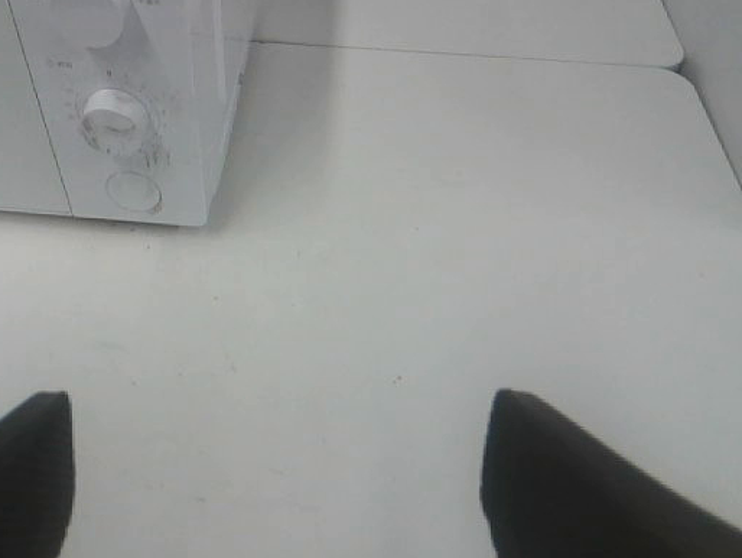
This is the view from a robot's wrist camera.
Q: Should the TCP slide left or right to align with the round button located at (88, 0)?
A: The round button located at (88, 0)? left.
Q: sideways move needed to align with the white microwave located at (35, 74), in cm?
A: Best guess: 12.9cm left.
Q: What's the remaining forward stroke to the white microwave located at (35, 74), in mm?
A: 314mm more.
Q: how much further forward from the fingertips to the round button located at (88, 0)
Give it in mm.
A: I'd say 267mm.
